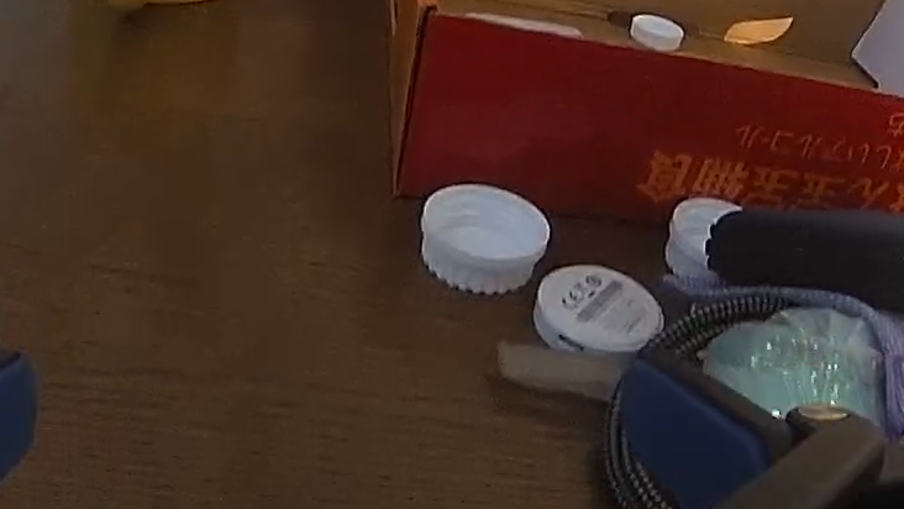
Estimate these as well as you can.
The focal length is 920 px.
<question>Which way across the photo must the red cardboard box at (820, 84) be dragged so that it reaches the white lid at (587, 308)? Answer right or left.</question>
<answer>left</answer>
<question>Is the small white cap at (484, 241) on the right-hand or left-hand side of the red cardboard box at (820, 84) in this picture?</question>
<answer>left</answer>
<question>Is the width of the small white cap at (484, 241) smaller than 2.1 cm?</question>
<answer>no</answer>
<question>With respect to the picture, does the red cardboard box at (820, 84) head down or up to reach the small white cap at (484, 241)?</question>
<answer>down</answer>
